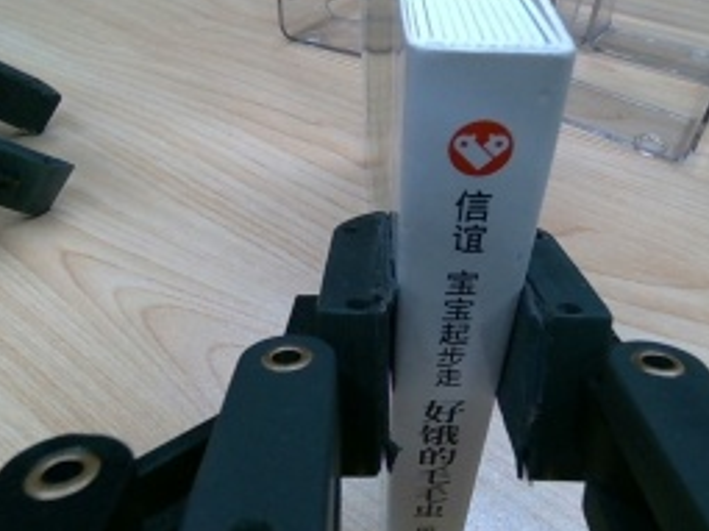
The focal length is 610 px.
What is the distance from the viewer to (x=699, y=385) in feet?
0.215

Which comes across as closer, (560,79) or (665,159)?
(560,79)

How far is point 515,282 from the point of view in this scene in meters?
0.076

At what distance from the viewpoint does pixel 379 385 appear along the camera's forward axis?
77 mm

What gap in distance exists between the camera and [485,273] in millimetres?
75

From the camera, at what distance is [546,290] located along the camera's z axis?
7.7 cm

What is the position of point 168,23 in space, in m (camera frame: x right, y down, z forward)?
(-0.118, -0.154, 0.386)

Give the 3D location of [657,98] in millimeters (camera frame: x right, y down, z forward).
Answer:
(165, -91, 316)

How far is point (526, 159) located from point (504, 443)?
12.1cm

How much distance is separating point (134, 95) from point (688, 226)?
0.882 ft

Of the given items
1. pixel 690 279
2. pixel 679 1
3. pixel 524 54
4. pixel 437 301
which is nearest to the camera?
pixel 524 54

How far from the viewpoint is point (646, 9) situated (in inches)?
16.35

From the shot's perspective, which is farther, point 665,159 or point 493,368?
point 665,159

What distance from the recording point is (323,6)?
0.383m

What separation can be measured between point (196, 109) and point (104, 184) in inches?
2.73

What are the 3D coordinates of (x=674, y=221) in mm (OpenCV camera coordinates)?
(130, -18, 238)

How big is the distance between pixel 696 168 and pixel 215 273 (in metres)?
0.217

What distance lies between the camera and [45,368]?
18.7cm

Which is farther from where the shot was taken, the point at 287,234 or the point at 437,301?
the point at 287,234

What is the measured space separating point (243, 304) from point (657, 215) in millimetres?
168

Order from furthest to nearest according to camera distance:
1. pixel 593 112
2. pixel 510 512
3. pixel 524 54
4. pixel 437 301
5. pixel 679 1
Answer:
pixel 679 1
pixel 593 112
pixel 510 512
pixel 437 301
pixel 524 54

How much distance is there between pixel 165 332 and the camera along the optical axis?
19.8 centimetres

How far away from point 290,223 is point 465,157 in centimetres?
17.7
